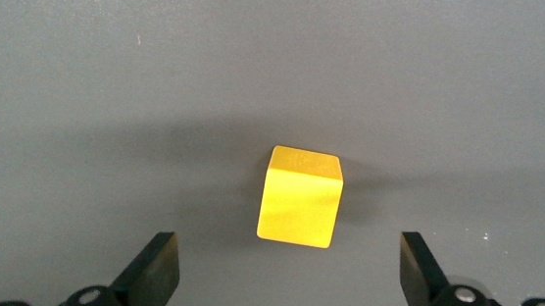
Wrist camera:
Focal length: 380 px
| object width the block at pixel <301, 196> | 4.9 cm |
